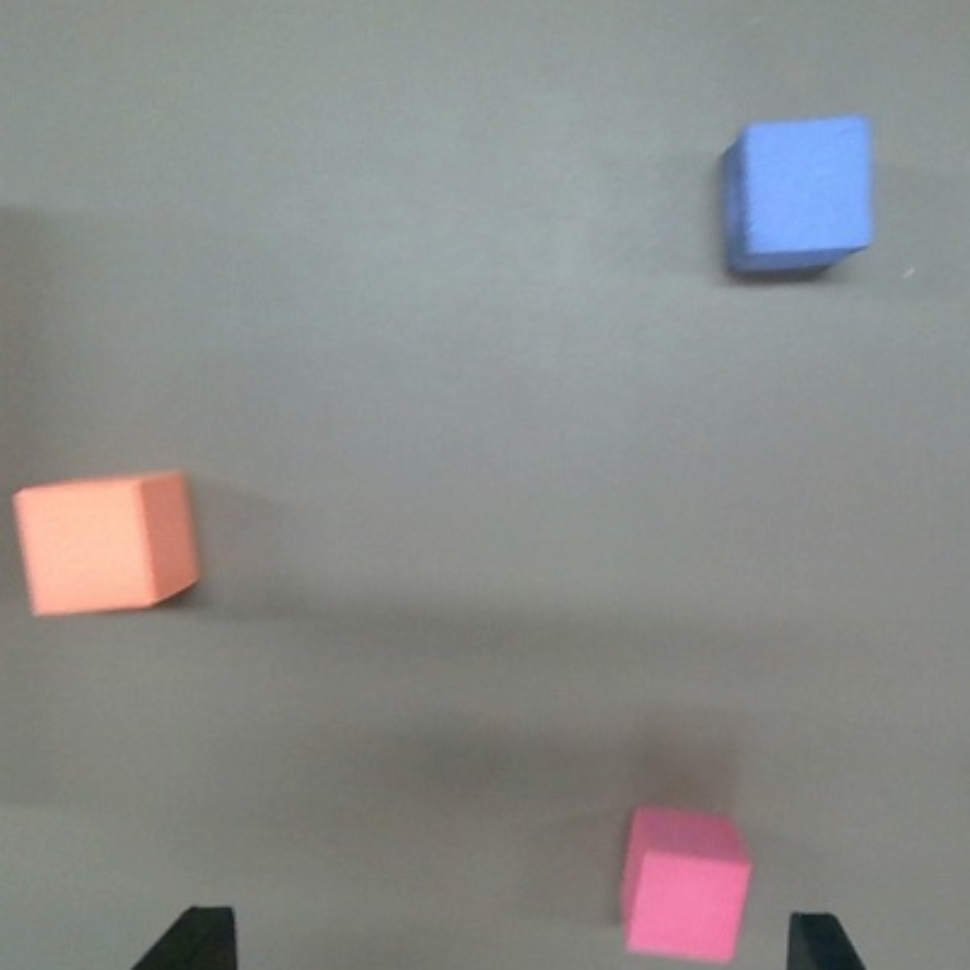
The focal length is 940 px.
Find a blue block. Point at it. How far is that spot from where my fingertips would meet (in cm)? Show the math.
Where the fingertips would meet: pixel (515, 933), depth ≈ 16.4 cm
Blue block: pixel (795, 172), depth ≈ 43.2 cm
Ahead = object depth - fingertip depth = 43.2 - 16.4 = 26.8 cm
Right of the fingertips ≈ 11.3 cm
Down from the fingertips ≈ -25.1 cm
Distance = √(ahead² + right² + down²) = √(26.8² + 11.3² + (-25.1)²) = 38.4 cm
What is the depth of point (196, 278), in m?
0.493
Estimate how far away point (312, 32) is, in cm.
47.2
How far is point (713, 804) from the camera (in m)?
0.557
